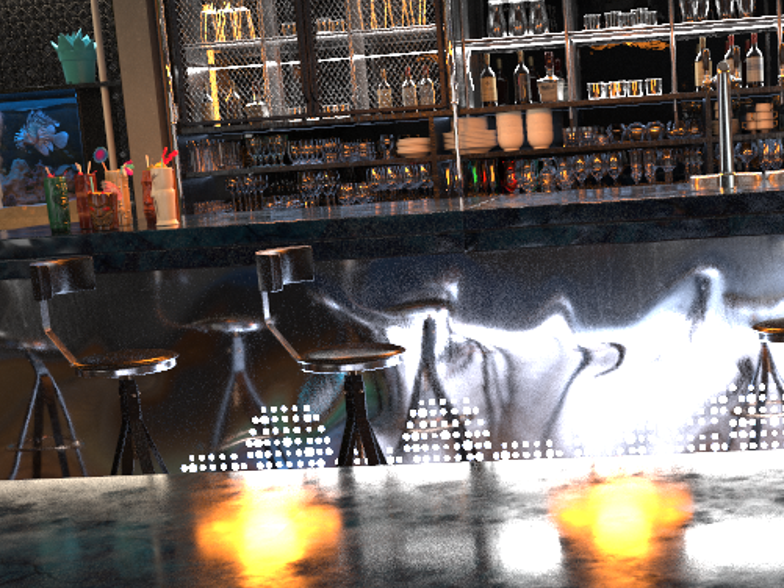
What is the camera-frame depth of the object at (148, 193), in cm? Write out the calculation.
Edge pixels: (145, 167), (151, 228)
Actual span across the line of sight ~ 23.1 cm
Apparent span = sqrt((151 - 145)**2 + (228 - 167)**2) = 61 px
Focal length ~ 1390 px
Depth = focal length * actual span / apparent span = 1390 * 23.1 / 61 = 526.4 cm
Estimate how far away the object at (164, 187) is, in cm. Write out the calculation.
Edge pixels: (162, 149), (166, 227)
Actual span across the line of sight ~ 27.7 cm
Apparent span = sqrt((166 - 162)**2 + (227 - 149)**2) = 78 px
Depth = focal length * actual span / apparent span = 1390 * 27.7 / 78 = 493.6 cm
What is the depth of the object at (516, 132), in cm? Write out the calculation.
Edge pixels: (496, 129), (553, 129)
Actual span across the line of sight ~ 31.3 cm
Apparent span = 553 - 496 = 57 px
Depth = focal length * actual span / apparent span = 1390 * 31.3 / 57 = 763.3 cm
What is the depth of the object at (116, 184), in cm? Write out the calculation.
Edge pixels: (108, 149), (121, 230)
Actual span across the line of sight ~ 30.7 cm
Apparent span = sqrt((121 - 108)**2 + (230 - 149)**2) = 82 px
Depth = focal length * actual span / apparent span = 1390 * 30.7 / 82 = 520.4 cm
